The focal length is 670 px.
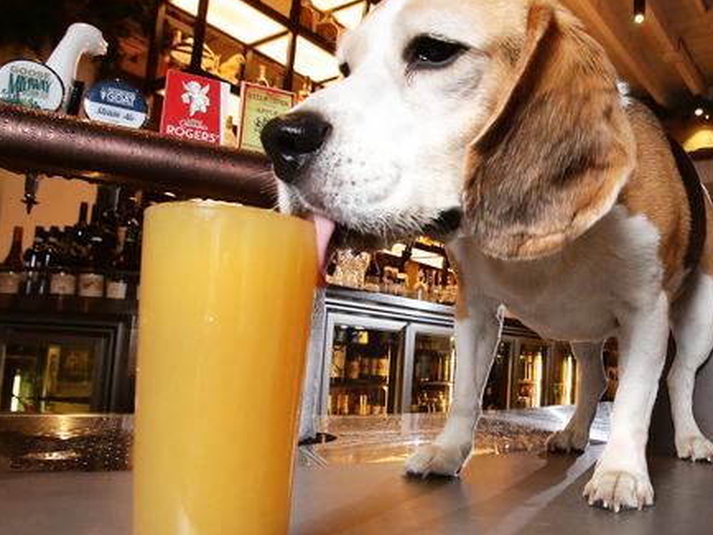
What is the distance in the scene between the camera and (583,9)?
4.24m

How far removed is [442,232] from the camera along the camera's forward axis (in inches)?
32.2

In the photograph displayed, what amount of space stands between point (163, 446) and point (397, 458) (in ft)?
2.09

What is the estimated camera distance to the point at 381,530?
0.56m

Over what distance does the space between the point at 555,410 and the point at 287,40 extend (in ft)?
8.80

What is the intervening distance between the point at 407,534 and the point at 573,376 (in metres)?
5.60

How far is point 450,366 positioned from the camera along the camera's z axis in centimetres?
435

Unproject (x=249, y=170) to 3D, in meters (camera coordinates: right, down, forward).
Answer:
(-0.13, -0.12, 0.82)

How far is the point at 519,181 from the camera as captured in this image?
2.52ft

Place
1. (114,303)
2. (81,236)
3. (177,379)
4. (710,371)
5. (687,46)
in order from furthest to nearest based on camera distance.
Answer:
(687,46) > (81,236) > (114,303) > (710,371) > (177,379)

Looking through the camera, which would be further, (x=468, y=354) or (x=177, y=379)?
(x=468, y=354)

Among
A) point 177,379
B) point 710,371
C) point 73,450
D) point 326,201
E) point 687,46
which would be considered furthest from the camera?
point 687,46

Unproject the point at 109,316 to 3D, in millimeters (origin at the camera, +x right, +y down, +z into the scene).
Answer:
(-1045, 210, 2993)

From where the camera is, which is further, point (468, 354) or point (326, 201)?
point (468, 354)

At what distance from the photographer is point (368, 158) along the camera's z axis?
75cm

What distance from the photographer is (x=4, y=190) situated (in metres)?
5.21

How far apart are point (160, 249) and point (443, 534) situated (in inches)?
12.9

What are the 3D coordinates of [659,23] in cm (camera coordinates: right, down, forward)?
(213, -172, 450)

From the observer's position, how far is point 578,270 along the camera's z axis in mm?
979

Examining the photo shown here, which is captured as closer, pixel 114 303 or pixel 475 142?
pixel 475 142

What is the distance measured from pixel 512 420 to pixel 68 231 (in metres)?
2.88

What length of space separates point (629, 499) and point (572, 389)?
5.27 meters

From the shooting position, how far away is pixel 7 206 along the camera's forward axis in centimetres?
518
